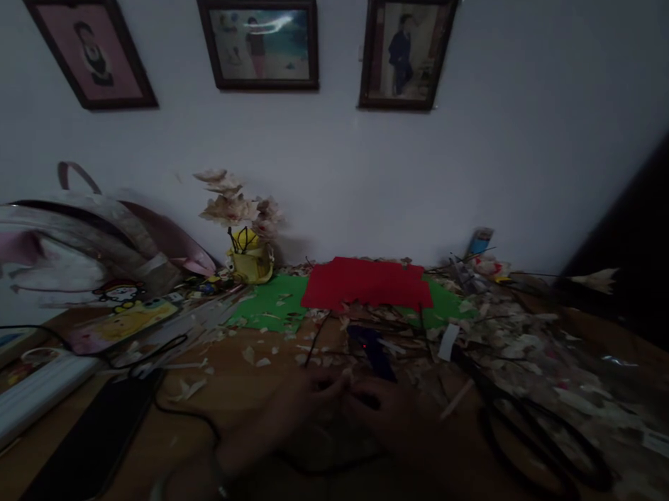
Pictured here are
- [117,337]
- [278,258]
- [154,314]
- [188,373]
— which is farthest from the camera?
[278,258]

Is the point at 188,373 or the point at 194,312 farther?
the point at 194,312

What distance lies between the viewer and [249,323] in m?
0.457

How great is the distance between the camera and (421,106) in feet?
1.503

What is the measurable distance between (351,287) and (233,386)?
32.1 centimetres

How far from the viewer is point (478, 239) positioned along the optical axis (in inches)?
24.62

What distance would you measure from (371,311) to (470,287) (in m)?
0.305

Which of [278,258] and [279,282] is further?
[278,258]

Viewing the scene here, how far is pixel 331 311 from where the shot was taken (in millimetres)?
495

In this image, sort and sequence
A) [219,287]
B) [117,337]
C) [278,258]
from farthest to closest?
[278,258], [219,287], [117,337]

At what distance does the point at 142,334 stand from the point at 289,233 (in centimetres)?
42.7

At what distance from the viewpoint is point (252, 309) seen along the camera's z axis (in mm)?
492

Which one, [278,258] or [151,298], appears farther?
[278,258]

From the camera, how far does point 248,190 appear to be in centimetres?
59.2

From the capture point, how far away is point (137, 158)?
51.9cm

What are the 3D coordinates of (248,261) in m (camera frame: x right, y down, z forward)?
(-0.215, 0.036, 0.553)

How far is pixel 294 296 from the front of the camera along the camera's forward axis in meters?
0.536

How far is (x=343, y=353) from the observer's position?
0.392m

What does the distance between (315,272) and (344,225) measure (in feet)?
0.688

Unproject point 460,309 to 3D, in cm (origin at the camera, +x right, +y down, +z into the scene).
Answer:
(27.9, 17.4, 49.9)

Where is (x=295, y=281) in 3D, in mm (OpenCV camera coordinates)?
(-106, 110, 596)

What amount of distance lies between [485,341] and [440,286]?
19.1cm

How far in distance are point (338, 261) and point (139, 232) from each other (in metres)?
0.464
